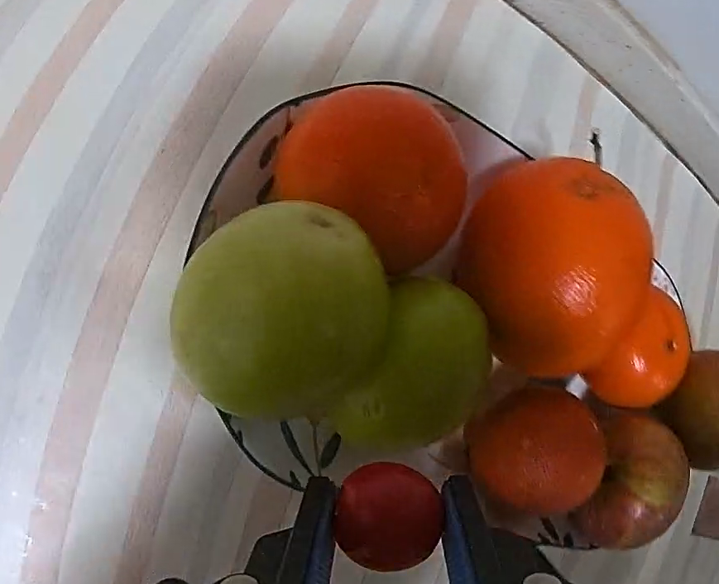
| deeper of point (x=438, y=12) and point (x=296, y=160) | point (x=438, y=12) |
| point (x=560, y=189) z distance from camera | 16 centimeters |
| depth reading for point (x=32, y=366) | 15 centimeters |
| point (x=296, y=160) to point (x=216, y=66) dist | 8 centimeters |
